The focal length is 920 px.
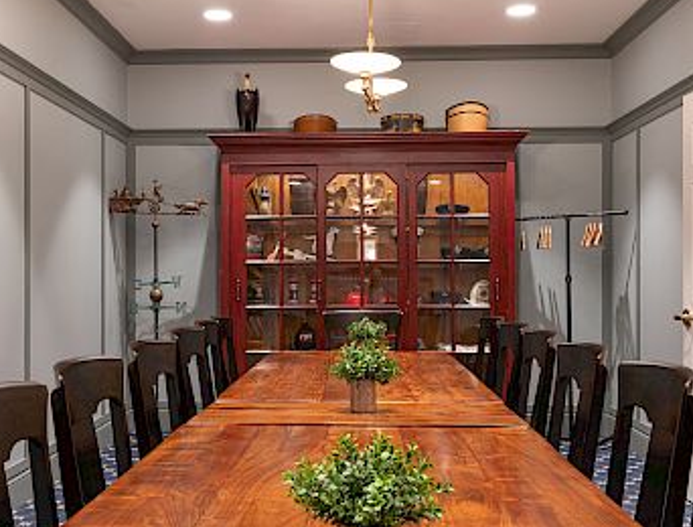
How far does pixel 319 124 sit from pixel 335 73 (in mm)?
542

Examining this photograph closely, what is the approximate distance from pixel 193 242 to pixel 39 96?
1974mm

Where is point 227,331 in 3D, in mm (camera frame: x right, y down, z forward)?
(-638, 367, 5000)

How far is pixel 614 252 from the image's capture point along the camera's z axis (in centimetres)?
639

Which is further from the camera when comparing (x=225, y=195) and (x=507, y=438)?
(x=225, y=195)

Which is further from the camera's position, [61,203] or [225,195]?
[225,195]

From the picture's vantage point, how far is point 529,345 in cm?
365

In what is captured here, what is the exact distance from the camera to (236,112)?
6633 millimetres

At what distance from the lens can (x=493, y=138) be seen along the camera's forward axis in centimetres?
610

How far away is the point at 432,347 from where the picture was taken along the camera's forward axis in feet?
20.3

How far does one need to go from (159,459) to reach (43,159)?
3361 millimetres

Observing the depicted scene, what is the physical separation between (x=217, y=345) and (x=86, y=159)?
180 centimetres

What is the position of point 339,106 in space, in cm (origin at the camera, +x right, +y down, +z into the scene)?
(-5, -112, 658)

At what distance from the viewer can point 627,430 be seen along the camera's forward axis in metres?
2.11

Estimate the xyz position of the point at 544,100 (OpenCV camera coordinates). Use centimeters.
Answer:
(142, -117, 656)

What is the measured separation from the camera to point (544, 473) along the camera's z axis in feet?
5.99

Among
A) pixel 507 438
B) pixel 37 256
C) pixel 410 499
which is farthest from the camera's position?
pixel 37 256

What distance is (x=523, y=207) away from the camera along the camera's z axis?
6.58 m

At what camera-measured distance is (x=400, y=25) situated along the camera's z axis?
5.98 metres

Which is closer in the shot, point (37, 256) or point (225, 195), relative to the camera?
point (37, 256)

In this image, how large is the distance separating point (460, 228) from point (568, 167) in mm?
991

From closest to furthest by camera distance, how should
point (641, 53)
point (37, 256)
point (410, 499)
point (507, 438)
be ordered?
1. point (410, 499)
2. point (507, 438)
3. point (37, 256)
4. point (641, 53)

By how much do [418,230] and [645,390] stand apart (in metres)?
4.23
